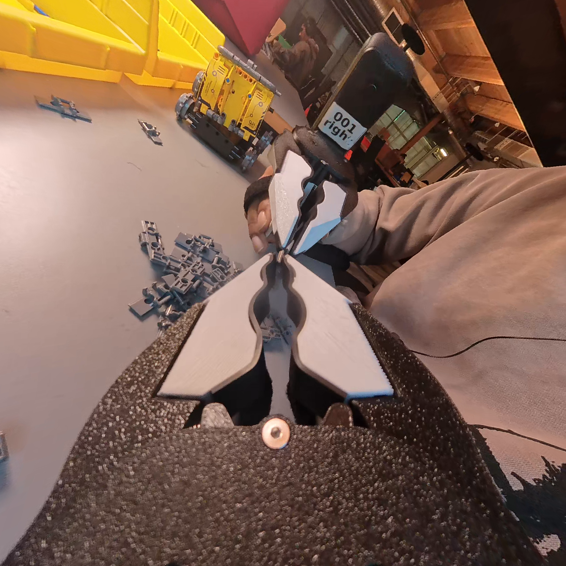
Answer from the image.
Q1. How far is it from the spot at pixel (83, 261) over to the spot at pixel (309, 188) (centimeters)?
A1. I get 18.9 centimeters.

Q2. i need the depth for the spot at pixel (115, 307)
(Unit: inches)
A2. 6.1 inches or so.

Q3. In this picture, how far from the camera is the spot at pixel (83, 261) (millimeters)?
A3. The spot at pixel (83, 261) sits about 159 millimeters away.

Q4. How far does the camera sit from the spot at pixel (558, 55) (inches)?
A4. It's roughly 105.6 inches from the lens.

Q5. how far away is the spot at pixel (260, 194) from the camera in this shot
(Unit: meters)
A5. Somewhere near 0.222 meters.

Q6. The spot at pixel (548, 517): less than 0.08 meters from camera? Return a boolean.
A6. false

